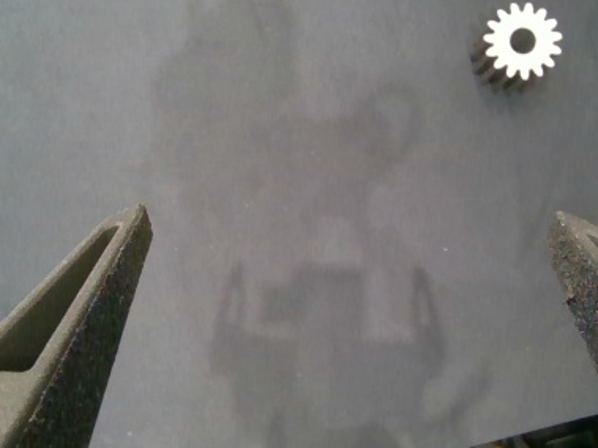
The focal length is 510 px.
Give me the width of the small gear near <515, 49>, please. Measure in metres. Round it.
~0.04m

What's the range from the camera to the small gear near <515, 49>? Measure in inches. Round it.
~12in

